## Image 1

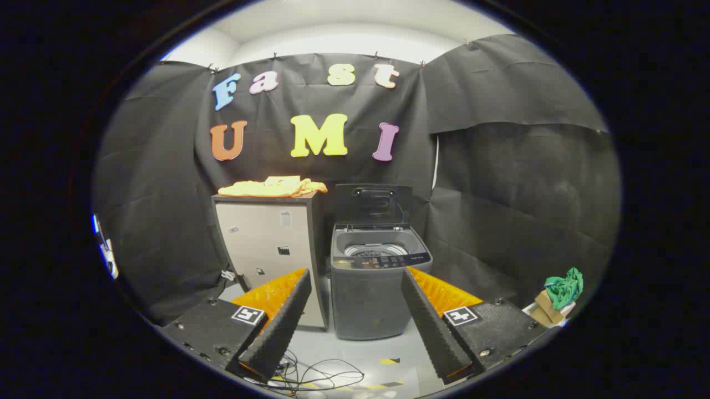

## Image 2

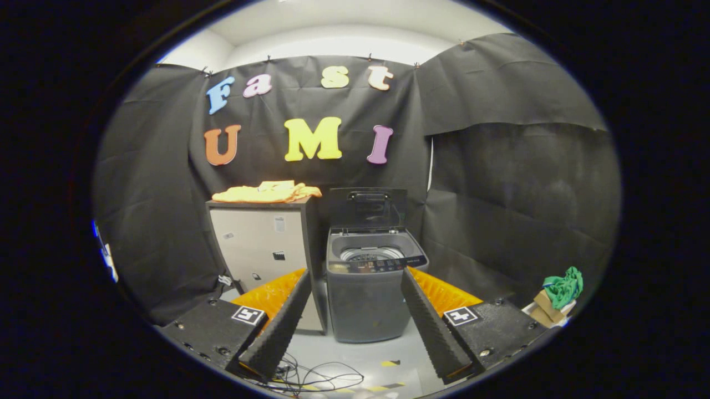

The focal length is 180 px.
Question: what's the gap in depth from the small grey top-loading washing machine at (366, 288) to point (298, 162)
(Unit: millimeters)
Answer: ~464 millimetres.

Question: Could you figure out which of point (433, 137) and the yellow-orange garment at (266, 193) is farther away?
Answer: Point (433, 137).

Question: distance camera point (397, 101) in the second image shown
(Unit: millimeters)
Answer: ~1029 millimetres.

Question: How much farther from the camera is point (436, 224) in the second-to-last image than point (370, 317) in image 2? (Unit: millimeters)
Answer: 477 millimetres.

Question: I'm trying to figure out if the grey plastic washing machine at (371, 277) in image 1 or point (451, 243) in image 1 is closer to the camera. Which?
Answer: The grey plastic washing machine at (371, 277) in image 1.

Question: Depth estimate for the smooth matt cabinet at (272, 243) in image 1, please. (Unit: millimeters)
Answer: ~592 millimetres.

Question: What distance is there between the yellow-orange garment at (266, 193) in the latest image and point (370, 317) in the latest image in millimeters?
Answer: ~734 millimetres.

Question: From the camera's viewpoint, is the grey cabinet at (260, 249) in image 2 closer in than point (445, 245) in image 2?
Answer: Yes.

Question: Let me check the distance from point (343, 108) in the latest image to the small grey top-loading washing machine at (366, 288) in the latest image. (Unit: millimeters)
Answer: ~1141 millimetres.

